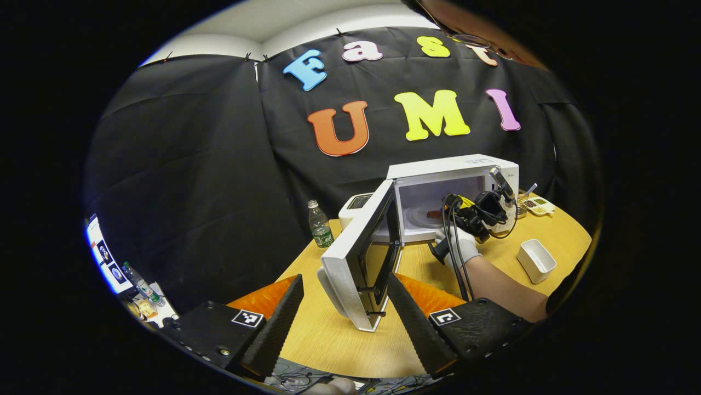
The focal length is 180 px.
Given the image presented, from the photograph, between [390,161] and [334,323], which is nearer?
[334,323]

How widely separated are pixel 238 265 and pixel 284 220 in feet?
1.175

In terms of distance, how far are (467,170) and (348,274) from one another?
42.2 cm

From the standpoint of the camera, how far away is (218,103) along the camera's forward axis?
1.748 ft

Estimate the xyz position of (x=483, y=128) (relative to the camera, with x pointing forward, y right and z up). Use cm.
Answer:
(62.2, 68.7, 41.5)

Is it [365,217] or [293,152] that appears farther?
[293,152]

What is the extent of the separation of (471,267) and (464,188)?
383 millimetres

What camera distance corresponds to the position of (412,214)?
0.613 m

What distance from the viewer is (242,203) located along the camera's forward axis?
27.28 inches

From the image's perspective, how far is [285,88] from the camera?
73.9cm

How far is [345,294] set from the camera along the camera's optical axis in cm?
19.0

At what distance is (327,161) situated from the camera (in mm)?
834

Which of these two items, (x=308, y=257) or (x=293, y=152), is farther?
(x=293, y=152)

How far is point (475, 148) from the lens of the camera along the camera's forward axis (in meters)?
0.675

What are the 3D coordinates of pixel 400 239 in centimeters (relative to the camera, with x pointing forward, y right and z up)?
(48.8, 15.1, -13.0)

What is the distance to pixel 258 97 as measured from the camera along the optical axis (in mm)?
709

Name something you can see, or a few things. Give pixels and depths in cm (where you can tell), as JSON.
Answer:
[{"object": "compartment dish", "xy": [539, 204]}, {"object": "small white appliance", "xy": [356, 203], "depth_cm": 57.2}, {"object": "water bottle", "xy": [320, 227]}, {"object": "table", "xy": [328, 334]}, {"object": "white microwave", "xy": [454, 164]}, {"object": "white rectangular container", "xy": [536, 261]}]

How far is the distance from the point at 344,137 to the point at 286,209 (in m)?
0.507
